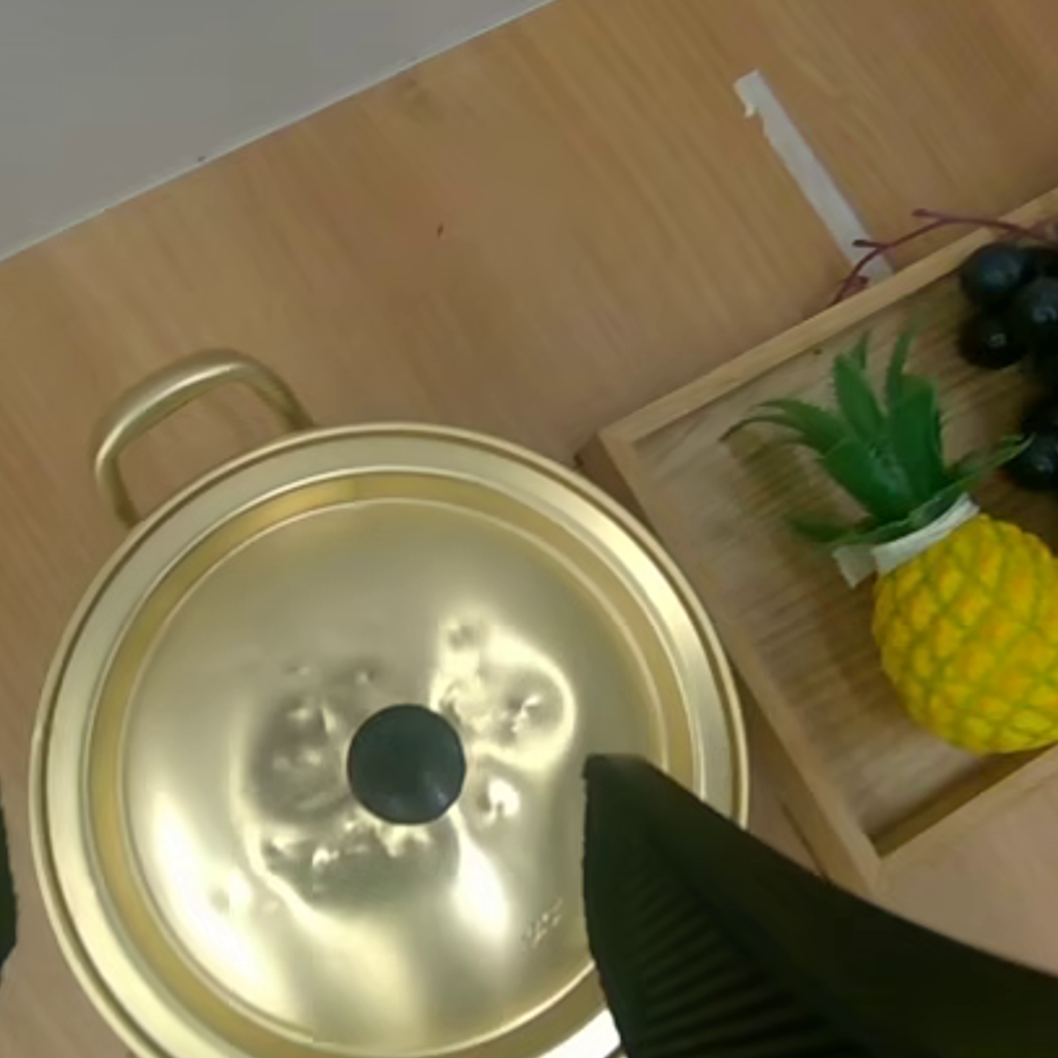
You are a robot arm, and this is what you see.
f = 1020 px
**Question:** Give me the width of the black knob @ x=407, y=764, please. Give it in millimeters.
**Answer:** About 25 mm.

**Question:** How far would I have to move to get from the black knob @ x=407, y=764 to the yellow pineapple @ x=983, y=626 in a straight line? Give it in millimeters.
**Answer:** About 168 mm.

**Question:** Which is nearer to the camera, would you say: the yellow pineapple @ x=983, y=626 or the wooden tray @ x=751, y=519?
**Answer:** The yellow pineapple.

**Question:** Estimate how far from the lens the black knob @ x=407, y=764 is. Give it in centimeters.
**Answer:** About 21.8 cm.

